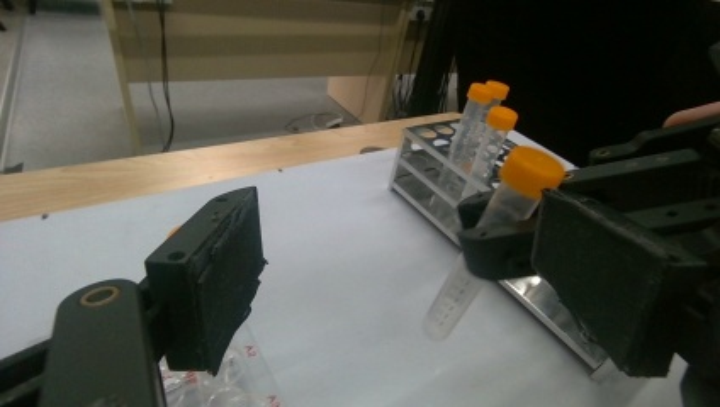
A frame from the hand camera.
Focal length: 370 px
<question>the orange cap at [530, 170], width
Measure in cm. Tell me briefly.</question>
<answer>I'd say 2.0 cm.</answer>
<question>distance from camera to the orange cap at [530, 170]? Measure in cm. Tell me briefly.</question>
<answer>The depth is 13.2 cm.</answer>
